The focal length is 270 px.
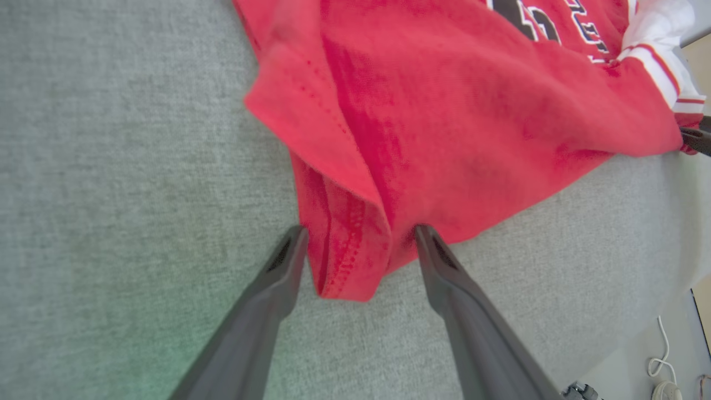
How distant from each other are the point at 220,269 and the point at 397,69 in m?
0.09

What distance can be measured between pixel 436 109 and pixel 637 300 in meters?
0.22

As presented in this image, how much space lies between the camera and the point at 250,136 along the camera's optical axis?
0.09 metres

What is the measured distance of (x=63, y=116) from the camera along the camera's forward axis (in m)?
0.07

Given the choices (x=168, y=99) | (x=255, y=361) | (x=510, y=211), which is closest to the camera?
(x=255, y=361)

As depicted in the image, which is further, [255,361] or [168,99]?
[168,99]

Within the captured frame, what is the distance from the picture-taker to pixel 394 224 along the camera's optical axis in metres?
0.10

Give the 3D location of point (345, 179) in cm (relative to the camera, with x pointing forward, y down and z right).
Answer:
(8.6, -0.4, -0.2)

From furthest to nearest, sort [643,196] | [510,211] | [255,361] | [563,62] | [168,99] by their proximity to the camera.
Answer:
[643,196], [563,62], [510,211], [168,99], [255,361]

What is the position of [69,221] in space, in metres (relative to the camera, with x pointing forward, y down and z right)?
(0.069, 0.008, -0.074)

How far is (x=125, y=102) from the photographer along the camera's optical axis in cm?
7.8

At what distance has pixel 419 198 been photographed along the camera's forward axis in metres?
0.10

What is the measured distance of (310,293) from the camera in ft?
0.29

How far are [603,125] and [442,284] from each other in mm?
149

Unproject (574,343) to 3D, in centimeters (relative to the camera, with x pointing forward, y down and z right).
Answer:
(14.8, 8.6, 12.6)

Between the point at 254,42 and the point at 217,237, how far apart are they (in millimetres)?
67

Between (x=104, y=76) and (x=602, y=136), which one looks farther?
(x=602, y=136)

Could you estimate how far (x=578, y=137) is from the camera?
0.469 feet

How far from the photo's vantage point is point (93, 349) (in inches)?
2.65

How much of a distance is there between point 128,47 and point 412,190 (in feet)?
0.34

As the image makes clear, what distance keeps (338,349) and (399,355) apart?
0.02 meters

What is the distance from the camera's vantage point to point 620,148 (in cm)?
15.7
